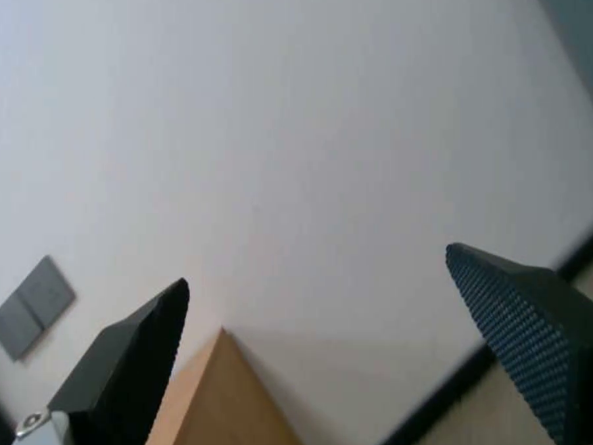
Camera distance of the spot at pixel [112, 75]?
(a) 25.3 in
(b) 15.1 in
a
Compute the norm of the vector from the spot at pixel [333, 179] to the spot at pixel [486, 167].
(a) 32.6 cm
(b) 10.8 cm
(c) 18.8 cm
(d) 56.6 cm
a
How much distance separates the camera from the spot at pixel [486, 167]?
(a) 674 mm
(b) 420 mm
a
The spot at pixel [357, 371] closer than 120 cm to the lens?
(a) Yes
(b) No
a
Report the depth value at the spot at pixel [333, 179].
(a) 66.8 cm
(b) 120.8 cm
a
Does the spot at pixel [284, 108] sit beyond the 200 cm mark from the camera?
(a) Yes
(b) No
b
